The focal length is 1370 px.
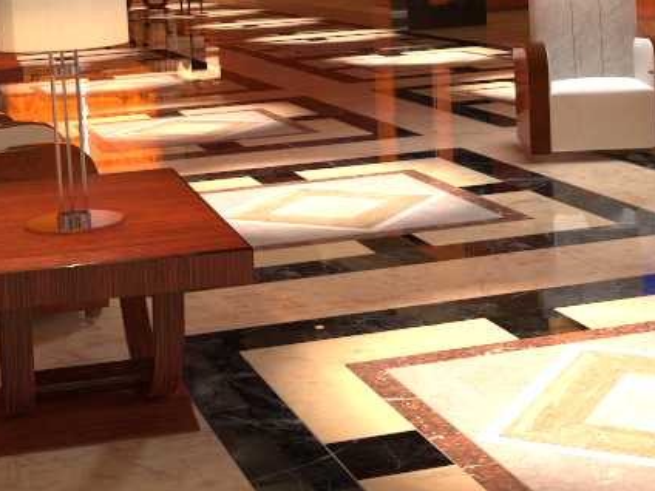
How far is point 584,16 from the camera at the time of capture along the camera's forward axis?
727 centimetres

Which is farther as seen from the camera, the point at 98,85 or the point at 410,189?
the point at 98,85

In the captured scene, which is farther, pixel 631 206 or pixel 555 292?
pixel 631 206

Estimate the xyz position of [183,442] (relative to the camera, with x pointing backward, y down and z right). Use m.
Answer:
(-3.47, 0.48, -0.36)

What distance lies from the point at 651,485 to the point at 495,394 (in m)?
0.66

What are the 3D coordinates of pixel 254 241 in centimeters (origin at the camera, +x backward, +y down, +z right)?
(-557, -2, -30)

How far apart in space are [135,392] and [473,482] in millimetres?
994

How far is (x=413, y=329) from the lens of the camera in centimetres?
432

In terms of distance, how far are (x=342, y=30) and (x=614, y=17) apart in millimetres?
9198

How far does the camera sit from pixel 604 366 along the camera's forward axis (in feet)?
12.8

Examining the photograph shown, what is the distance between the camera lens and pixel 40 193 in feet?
12.8

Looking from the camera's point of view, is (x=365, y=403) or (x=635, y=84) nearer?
(x=365, y=403)

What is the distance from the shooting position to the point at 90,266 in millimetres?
3046

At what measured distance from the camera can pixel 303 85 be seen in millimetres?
10816

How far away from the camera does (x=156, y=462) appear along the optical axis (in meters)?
3.35

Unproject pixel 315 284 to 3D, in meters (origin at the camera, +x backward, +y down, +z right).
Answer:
(-4.88, 0.14, -0.04)

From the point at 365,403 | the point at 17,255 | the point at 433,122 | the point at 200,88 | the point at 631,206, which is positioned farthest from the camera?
the point at 200,88

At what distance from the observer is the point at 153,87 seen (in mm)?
11231

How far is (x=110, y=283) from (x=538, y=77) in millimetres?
4250

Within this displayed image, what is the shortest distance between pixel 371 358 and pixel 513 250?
53.4 inches

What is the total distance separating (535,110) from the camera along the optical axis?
274 inches

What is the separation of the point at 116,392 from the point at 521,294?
5.11ft

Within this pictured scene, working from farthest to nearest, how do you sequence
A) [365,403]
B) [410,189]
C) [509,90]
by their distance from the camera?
[509,90] > [410,189] > [365,403]
